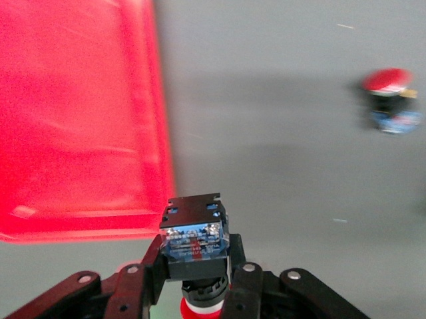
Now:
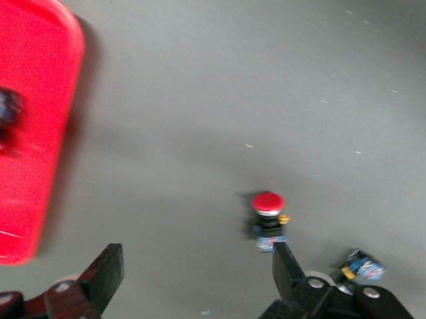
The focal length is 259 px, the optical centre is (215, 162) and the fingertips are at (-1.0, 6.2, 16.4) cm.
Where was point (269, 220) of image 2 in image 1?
[393, 100]
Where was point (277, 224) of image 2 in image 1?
[404, 102]
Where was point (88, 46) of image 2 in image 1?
out of view
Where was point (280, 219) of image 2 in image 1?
[407, 95]
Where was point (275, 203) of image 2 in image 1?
[397, 78]
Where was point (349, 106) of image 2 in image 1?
out of view
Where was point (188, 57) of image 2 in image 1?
out of view
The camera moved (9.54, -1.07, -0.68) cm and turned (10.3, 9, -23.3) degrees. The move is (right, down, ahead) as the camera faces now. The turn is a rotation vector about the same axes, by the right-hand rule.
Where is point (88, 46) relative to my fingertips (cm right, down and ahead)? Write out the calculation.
Same point in image 1: out of view, so can't triangulate
Estimated depth ≈ 27.9 cm
Right of the camera ≈ -13.8 cm
Down from the camera ≈ -12.7 cm
From the fingertips = (right, down, depth) − fingertips = (-13.8, -12.7, 27.9) − (-1.0, 6.2, 16.4) = (-12.8, -18.9, 11.5) cm
Between the fingers? no
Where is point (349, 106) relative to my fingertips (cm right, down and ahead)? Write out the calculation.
Same point in image 1: out of view, so can't triangulate
Estimated depth ≈ 31.2 cm
Right of the camera ≈ 16.3 cm
Down from the camera ≈ -6.9 cm
From the fingertips = (right, down, depth) − fingertips = (16.3, -6.9, 31.2) − (-1.0, 6.2, 16.4) = (17.3, -13.1, 14.8) cm
Between the fingers? no
